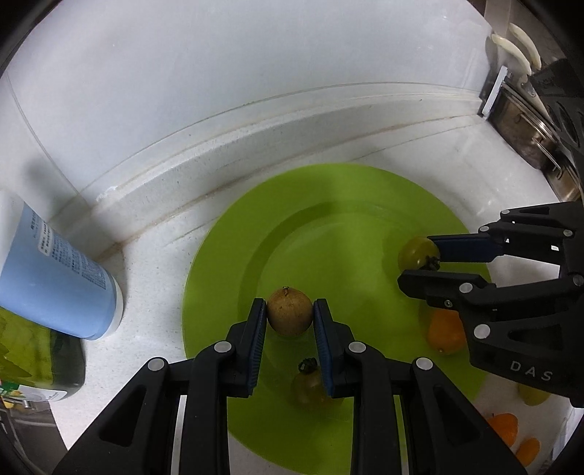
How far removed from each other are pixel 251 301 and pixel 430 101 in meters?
0.345

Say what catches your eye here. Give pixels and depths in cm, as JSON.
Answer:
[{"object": "small brown round fruit", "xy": [290, 311], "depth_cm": 10.9}, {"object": "green plate", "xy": [234, 255], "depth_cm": 14.0}]

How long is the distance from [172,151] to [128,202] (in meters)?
0.053

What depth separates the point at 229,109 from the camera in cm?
14.6

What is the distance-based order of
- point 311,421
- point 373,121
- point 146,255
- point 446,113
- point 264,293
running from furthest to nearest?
point 446,113
point 373,121
point 146,255
point 264,293
point 311,421

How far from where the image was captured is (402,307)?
133 millimetres

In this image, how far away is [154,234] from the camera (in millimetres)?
168

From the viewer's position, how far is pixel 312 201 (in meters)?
0.162

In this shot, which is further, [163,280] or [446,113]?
[446,113]

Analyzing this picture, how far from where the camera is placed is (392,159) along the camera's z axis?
0.684 feet

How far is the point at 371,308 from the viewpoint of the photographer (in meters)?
0.134

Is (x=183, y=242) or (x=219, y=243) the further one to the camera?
(x=183, y=242)

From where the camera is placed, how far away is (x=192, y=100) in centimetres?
12.3

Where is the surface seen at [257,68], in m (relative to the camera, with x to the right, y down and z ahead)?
(-0.023, -0.133, 0.126)

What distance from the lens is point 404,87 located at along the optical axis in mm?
202

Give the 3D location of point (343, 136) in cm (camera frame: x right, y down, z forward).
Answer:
(5.8, -11.8, 21.2)

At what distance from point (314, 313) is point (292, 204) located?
81 mm

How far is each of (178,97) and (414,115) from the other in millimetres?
289
